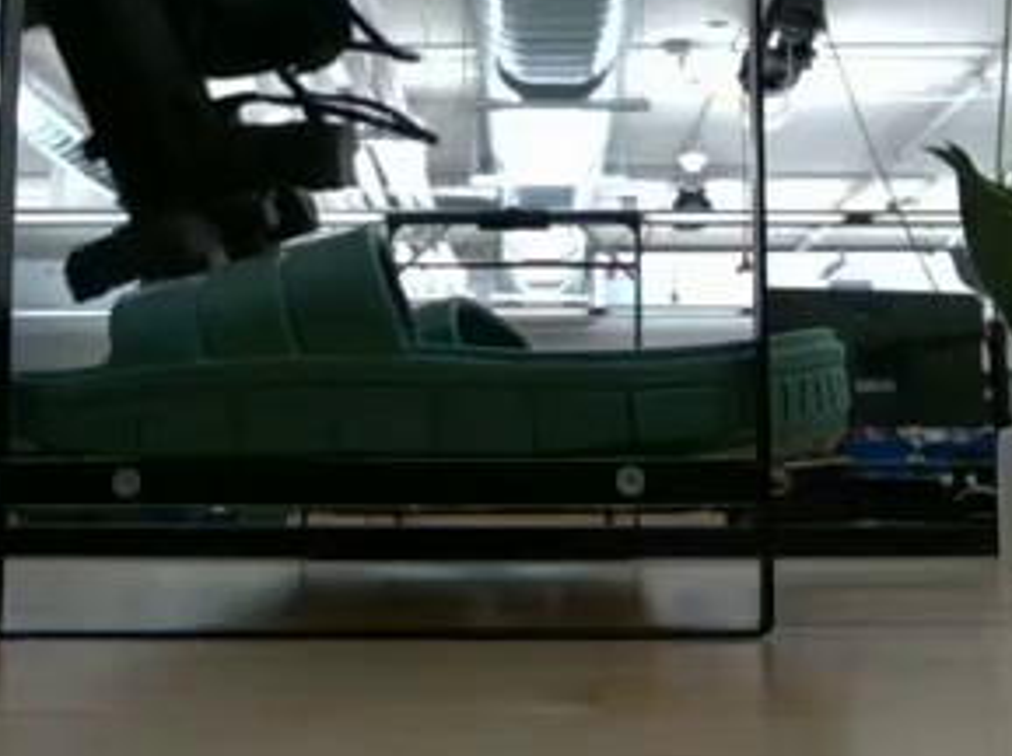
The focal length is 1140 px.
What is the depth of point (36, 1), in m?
0.495
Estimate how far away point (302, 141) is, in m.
0.508
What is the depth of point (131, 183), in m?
0.519
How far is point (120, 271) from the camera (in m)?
0.457
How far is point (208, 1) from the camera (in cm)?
53.2
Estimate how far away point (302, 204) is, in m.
0.595
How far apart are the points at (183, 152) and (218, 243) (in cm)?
6.7
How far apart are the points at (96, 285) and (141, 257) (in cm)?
2.3
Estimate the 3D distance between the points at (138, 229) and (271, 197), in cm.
14.8
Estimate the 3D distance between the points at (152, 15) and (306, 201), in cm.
12.6
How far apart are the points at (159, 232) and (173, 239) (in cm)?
0.6
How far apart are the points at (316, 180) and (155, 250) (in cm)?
8.7
